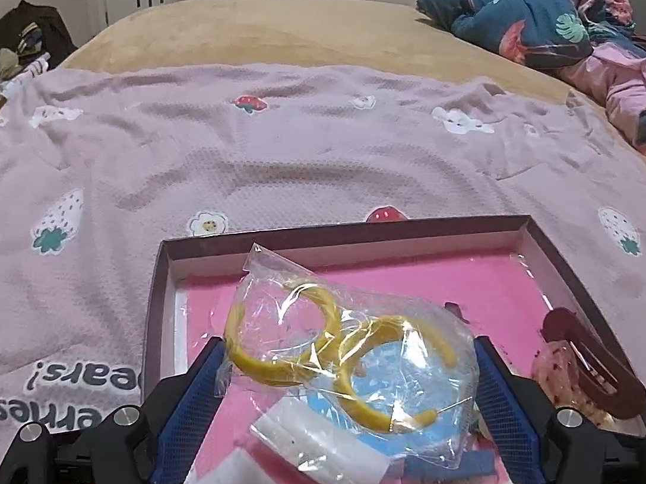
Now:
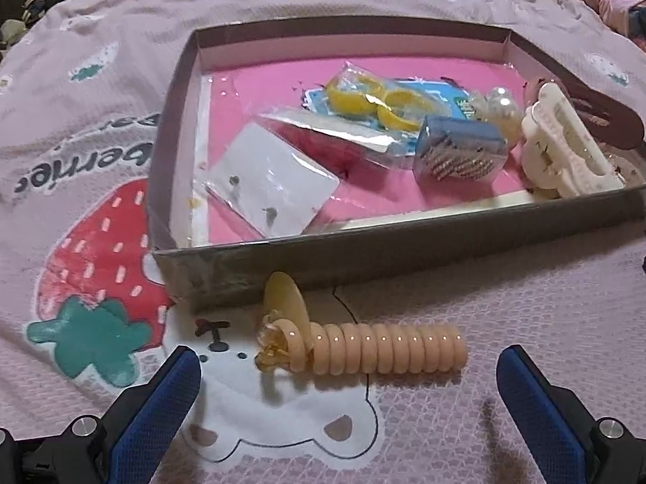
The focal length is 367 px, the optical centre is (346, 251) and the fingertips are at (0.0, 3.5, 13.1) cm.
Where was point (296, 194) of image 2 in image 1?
out of view
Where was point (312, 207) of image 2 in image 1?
out of view
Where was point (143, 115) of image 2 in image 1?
[114, 363]
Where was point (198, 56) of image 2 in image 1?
[169, 273]
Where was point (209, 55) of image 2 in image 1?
[184, 267]
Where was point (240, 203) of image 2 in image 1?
out of view
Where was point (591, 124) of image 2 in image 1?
[599, 387]
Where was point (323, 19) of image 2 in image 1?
[315, 227]
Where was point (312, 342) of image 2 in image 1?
out of view
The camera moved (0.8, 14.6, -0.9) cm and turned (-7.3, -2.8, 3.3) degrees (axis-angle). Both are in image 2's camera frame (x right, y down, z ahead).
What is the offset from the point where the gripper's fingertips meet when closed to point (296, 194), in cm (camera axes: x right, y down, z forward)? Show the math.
In image 1: out of view, so can't triangulate
Depth by eye ≈ 16.0 cm
Right of the camera = (x − centre x) × depth / focal length = (296 − 346) × 16.0 / 367 = -2.2 cm
Down from the camera = (y − centre y) × depth / focal length = (194 − 251) × 16.0 / 367 = -2.5 cm
From the fingertips = (right, down, depth) − fingertips = (-2.2, -2.5, 16.0) − (0.0, 3.5, 13.1) = (-2.2, -6.0, 2.9) cm
Would the fingertips close on that exact spot? no
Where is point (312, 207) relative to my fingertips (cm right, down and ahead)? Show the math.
In image 1: out of view, so can't triangulate
Depth by eye ≈ 15.7 cm
Right of the camera = (x − centre x) × depth / focal length = (312 − 346) × 15.7 / 367 = -1.5 cm
Down from the camera = (y − centre y) × depth / focal length = (207 − 251) × 15.7 / 367 = -1.9 cm
From the fingertips = (right, down, depth) − fingertips = (-1.5, -1.9, 15.7) − (0.0, 3.5, 13.1) = (-1.5, -5.4, 2.6) cm
Would the fingertips close on that exact spot? no
